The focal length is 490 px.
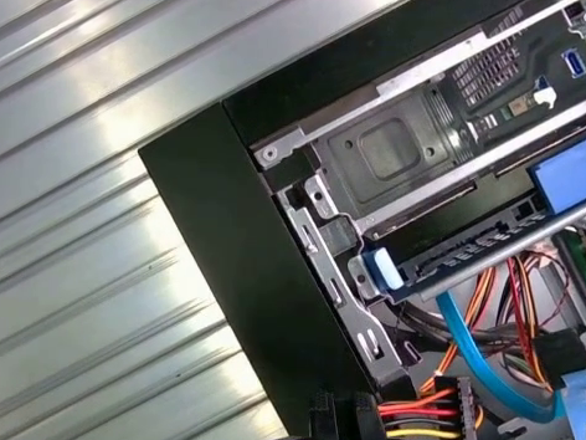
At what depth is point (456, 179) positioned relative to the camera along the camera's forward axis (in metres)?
0.192

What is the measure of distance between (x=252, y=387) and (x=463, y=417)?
0.213 meters

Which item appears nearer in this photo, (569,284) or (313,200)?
(313,200)

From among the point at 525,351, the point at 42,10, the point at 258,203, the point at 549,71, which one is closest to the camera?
the point at 258,203

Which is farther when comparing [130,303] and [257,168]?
[130,303]

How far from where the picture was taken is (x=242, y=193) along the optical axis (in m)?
0.177

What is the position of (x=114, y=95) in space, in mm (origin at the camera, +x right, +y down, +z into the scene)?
(-128, -90, 359)

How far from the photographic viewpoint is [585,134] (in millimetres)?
188

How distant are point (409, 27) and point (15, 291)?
333mm

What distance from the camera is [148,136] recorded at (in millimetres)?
359

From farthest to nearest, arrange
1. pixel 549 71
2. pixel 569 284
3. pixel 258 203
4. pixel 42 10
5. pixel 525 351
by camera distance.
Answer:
pixel 42 10 → pixel 569 284 → pixel 525 351 → pixel 549 71 → pixel 258 203

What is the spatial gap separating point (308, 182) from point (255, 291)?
0.046 meters

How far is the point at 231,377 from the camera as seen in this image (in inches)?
13.99

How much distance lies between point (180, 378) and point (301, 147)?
24.2 centimetres

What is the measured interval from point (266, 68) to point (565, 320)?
27.5 centimetres

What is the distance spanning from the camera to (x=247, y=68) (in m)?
0.353

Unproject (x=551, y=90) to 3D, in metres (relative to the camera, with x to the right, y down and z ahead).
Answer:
(0.118, -0.059, 0.216)

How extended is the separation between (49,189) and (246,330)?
9.92 inches

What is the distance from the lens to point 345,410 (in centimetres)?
14.1

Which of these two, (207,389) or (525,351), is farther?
(207,389)

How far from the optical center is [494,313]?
0.320 metres

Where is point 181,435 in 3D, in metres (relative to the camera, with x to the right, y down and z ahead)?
(-0.080, 0.157, 0.358)

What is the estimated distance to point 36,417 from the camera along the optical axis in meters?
0.364
